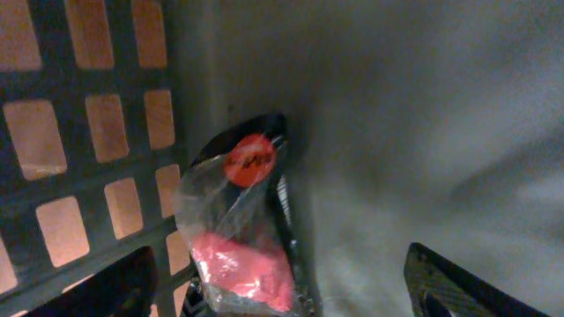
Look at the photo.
How much distance separates the camera from the spot at pixel (57, 222)? 105 mm
How much distance separates the camera from the spot at pixel (33, 265)? 101 mm
How much distance separates the camera from the spot at pixel (363, 300)? 132 mm
How much distance separates the camera from the spot at pixel (533, 62)? 78 mm
How much distance separates the camera from the spot at pixel (146, 19)? 117 mm
How much distance separates the camera from the spot at pixel (115, 61)? 111 mm
is the spot at pixel (391, 247) closer than 200 mm to the camera yes
